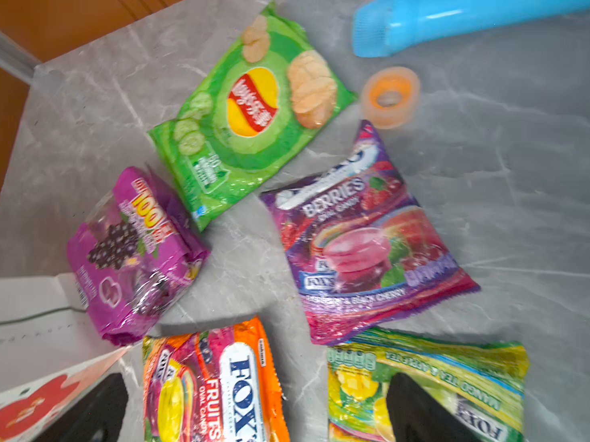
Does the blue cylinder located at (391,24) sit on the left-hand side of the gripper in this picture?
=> No
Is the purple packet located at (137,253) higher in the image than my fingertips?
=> Yes
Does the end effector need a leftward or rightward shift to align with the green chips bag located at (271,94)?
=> Right
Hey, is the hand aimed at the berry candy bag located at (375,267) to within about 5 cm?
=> No
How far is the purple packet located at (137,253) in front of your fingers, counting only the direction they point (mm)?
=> 186 mm
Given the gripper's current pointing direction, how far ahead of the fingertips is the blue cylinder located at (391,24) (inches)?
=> 9.3 in
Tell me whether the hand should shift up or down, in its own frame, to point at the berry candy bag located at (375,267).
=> Down
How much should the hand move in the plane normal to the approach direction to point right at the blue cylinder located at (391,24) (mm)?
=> Right: 127 mm and up: 136 mm
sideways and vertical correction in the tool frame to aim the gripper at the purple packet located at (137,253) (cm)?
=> Left: 12.1 cm and down: 5.9 cm
